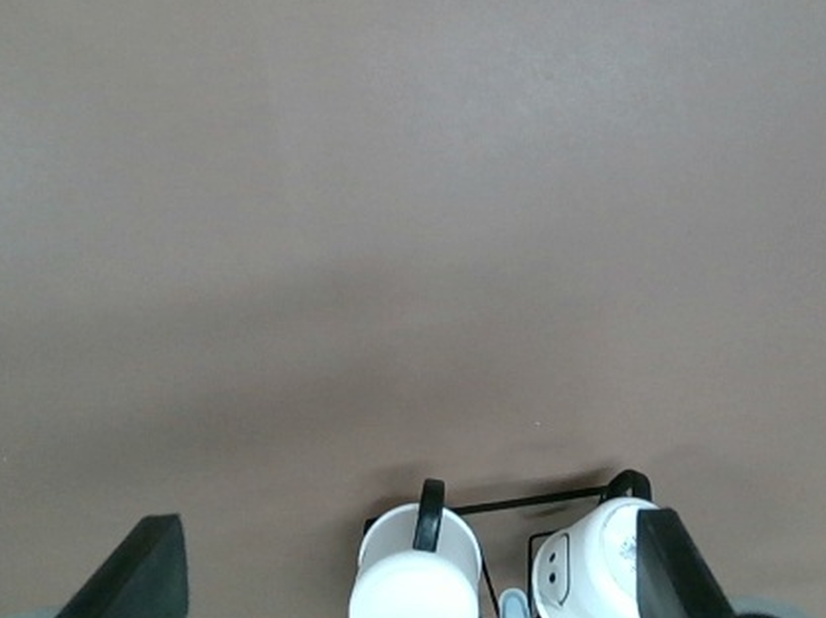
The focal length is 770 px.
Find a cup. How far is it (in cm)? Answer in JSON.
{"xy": [415, 599], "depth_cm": 53.0}
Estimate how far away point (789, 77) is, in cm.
62.1
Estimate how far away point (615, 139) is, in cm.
62.4
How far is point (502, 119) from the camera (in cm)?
61.9
